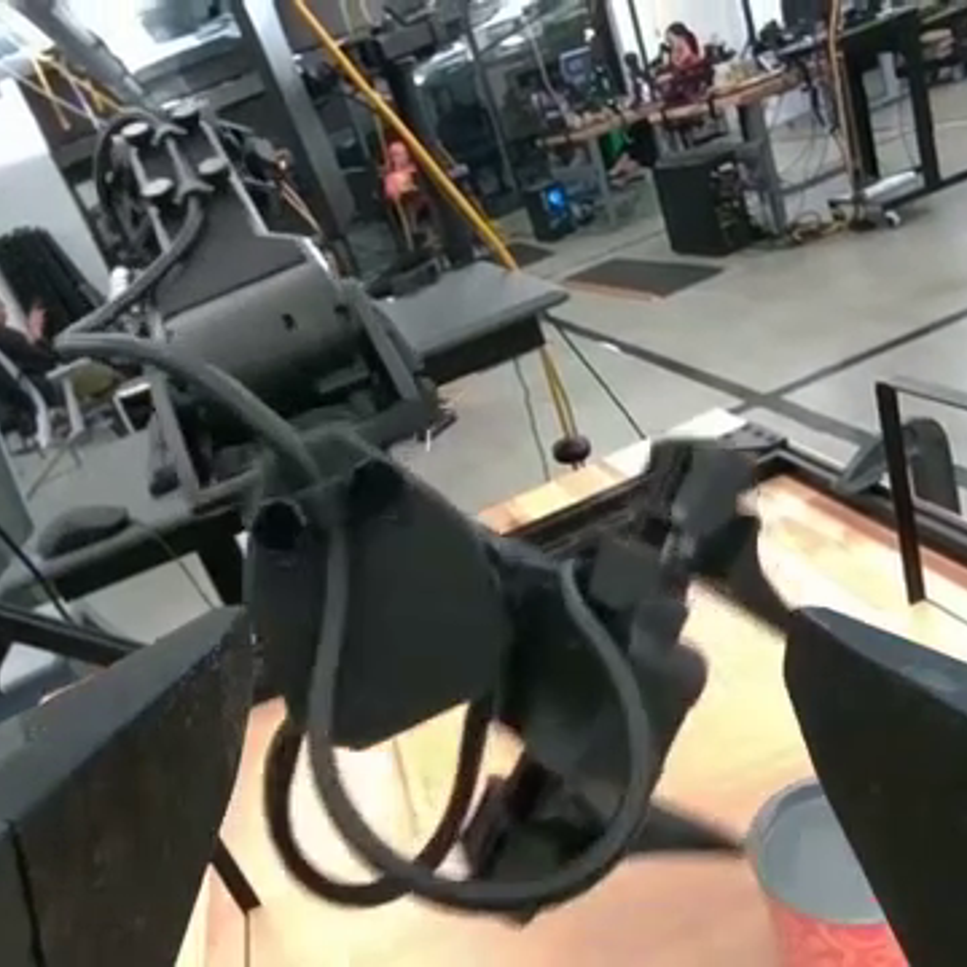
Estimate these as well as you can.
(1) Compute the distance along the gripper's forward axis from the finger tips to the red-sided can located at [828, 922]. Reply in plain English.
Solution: The axial distance from the jaws to the red-sided can located at [828, 922] is 4.6 in.
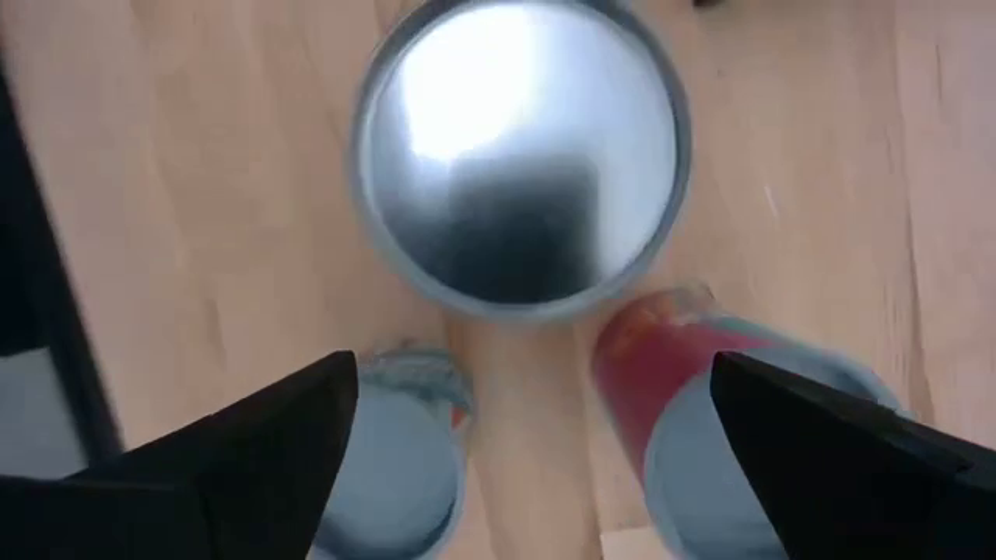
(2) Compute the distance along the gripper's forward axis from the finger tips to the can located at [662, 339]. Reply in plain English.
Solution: The axial distance from the jaws to the can located at [662, 339] is 1.5 in.
